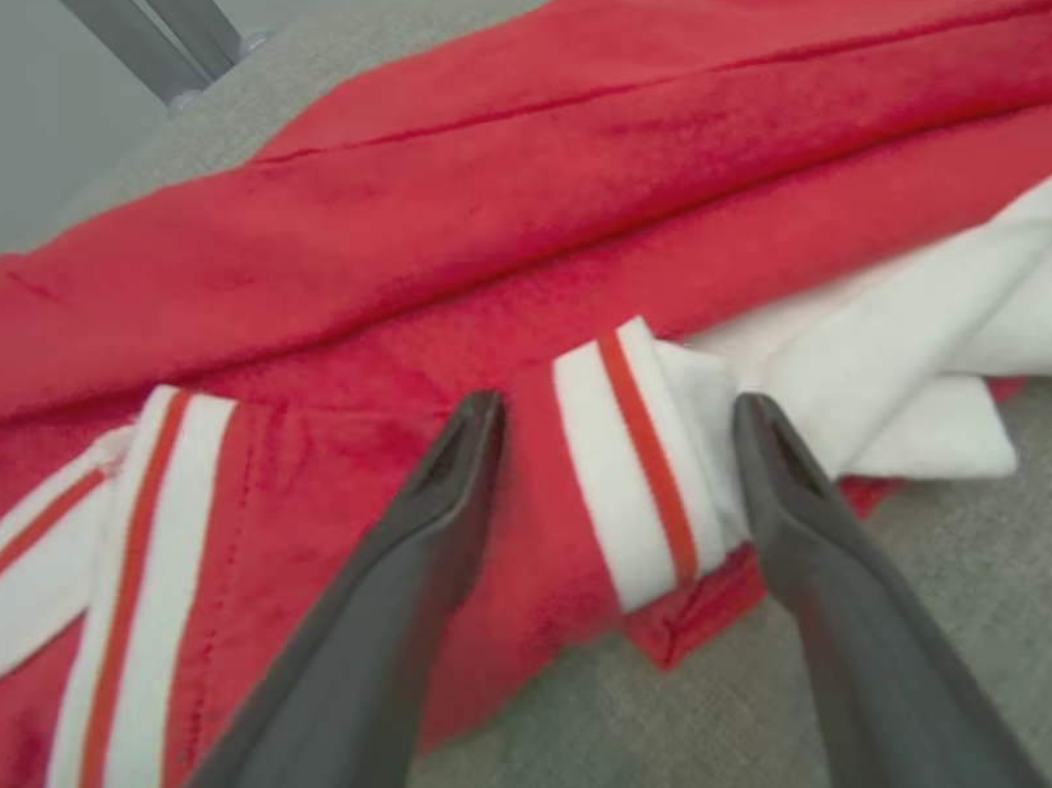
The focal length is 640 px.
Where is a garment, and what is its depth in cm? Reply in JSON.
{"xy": [789, 99], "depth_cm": 11.2}
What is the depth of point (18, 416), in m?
0.115
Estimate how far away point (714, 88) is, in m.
0.112
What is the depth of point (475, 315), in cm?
11.8
